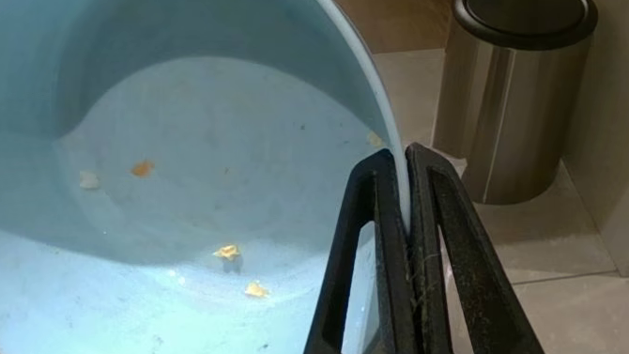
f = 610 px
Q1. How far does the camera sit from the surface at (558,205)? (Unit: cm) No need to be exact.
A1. 98

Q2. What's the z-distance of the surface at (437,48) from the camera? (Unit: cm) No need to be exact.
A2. 133

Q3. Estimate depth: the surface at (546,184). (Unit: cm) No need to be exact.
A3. 99

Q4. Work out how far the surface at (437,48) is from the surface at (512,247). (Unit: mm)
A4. 554

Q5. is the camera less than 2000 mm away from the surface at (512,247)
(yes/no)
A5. yes

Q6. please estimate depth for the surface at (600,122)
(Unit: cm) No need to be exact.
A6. 89

